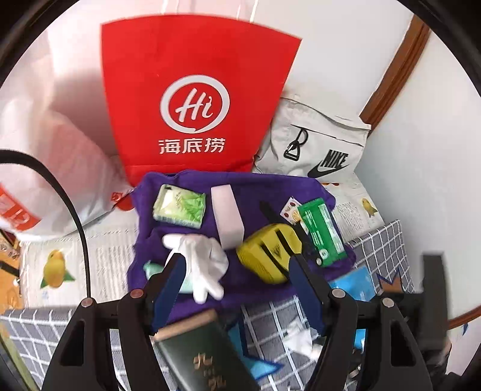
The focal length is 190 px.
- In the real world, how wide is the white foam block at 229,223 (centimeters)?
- Somewhere near 3.3 cm.
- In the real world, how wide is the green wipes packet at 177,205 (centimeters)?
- Somewhere near 7.6 cm.
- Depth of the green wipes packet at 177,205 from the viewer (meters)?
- 0.261 m or so.
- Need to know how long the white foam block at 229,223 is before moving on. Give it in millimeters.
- It measures roughly 91 mm.
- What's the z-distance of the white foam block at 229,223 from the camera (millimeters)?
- It's about 235 mm away.
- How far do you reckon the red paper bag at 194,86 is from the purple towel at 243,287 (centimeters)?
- Looks like 26.5 cm.
